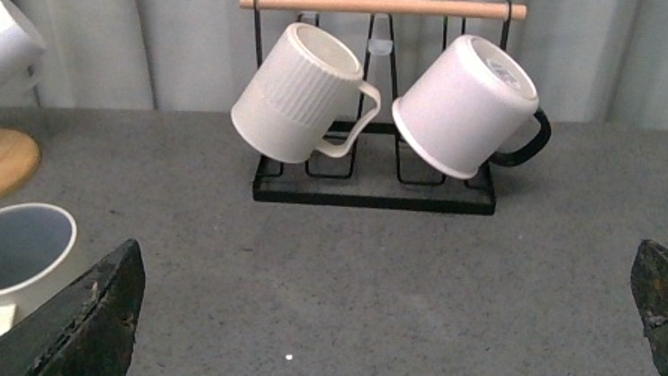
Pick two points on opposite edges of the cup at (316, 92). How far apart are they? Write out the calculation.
Real size ≈ 11.5 cm
Edges: (271, 158), (347, 48)
Apparent size = sqrt((347 - 271)^2 + (158 - 48)^2) = 134 px
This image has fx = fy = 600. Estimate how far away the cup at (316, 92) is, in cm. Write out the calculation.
Distance from the camera = focal length * real size / apparent size = 600 * 11.5 / 134 = 51.5 cm
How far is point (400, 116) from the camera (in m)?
0.495
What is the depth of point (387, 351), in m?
0.419
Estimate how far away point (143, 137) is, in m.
0.660
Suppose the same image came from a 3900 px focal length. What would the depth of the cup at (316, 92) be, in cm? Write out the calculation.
Distance from the camera = focal length * real size / apparent size = 3900 * 11.5 / 134 = 334.7 cm
